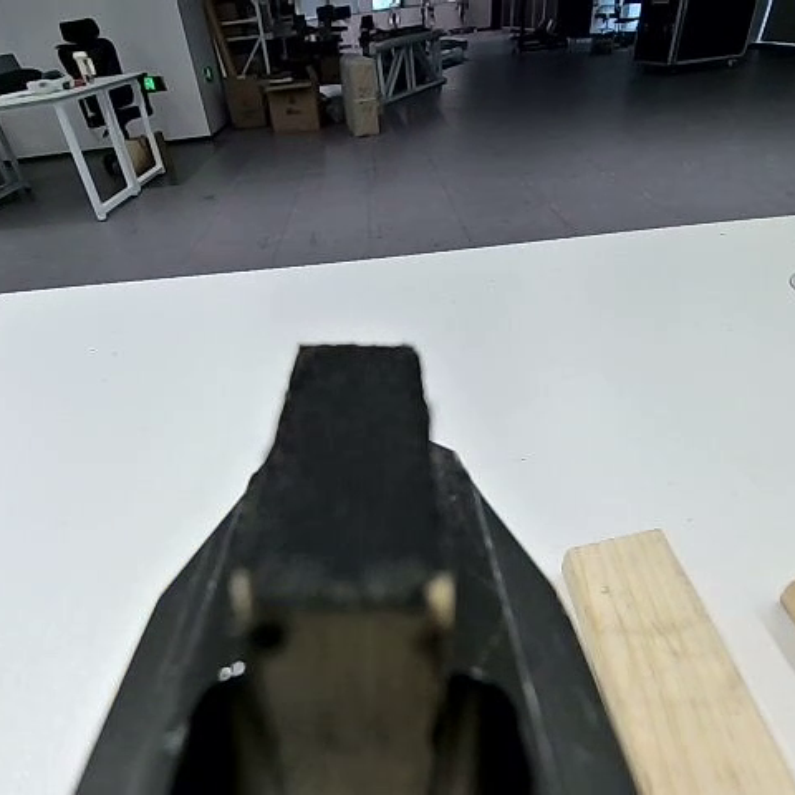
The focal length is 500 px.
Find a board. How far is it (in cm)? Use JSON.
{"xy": [691, 727], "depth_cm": 14.5}
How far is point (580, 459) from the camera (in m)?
0.256
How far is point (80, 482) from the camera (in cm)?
28.5
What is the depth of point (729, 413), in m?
0.271
